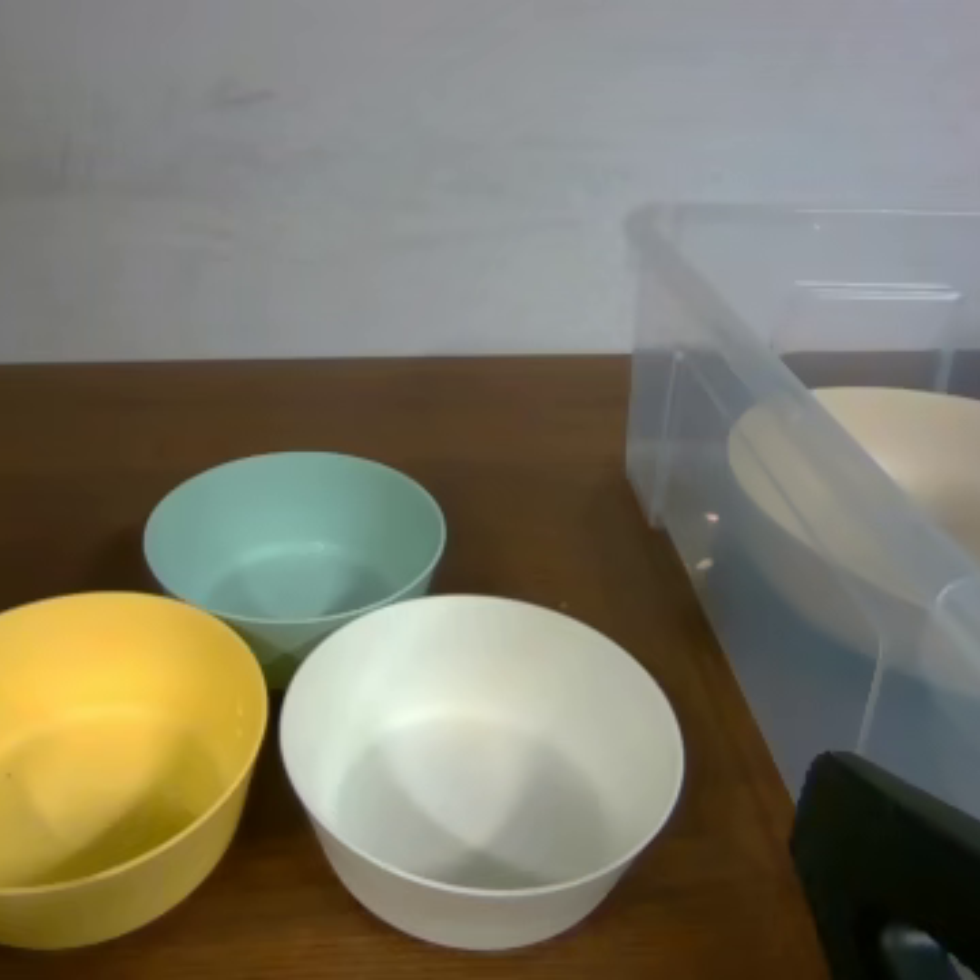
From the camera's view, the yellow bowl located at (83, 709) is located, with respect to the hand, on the left.
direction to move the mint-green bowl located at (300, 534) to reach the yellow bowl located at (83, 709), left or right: left
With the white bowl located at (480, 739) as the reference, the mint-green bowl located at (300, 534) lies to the left in the picture.
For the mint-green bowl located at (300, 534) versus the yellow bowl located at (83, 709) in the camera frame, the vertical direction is up.
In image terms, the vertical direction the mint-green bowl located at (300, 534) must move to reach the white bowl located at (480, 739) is down.
